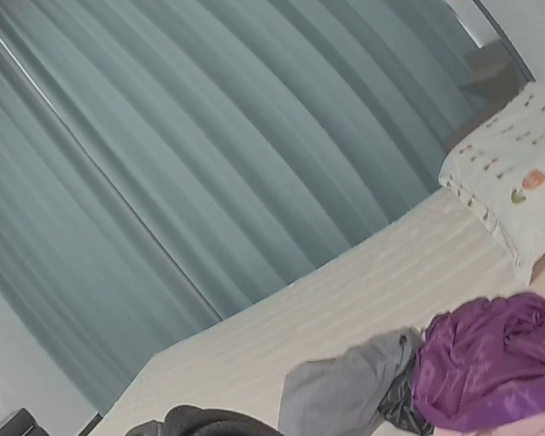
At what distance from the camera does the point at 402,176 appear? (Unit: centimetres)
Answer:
~150.2 centimetres.
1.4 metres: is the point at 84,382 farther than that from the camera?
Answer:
Yes.
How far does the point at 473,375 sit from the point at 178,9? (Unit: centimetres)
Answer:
~166.0 centimetres.
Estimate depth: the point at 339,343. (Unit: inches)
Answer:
~31.3 inches.
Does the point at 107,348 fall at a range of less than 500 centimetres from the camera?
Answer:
Yes.
